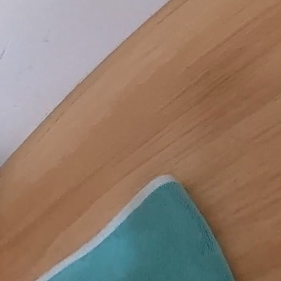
which farther the surface at (205, 49) or the teal towel at (174, 258):
The surface at (205, 49).
est. distance the teal towel at (174, 258) to the surface at (7, 122):
21 cm.
the surface at (190, 86) distance from viewpoint:
24 cm.
sensor-to-surface at (32, 209) distance:
33 cm.
the surface at (0, 178) z distance from camera:
38 cm.
deeper object, the surface at (7, 122) vs the surface at (66, 45):
The surface at (7, 122).
the surface at (36, 33) camera distance:
28 cm.
the surface at (36, 33)–the surface at (0, 178) distance:
17 cm.
